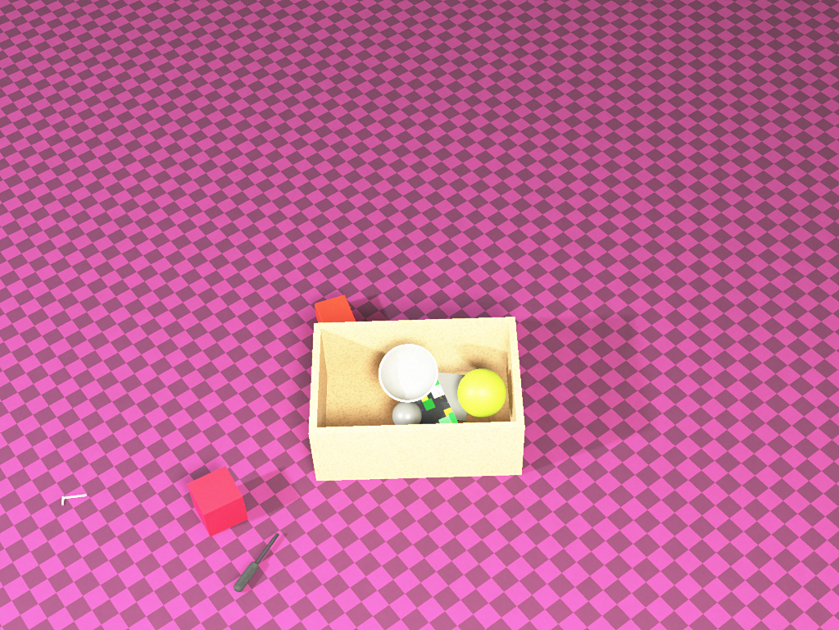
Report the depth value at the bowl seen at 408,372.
1.82m.
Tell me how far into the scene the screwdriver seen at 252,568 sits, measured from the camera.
1.71m.
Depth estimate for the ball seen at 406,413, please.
1.77m.
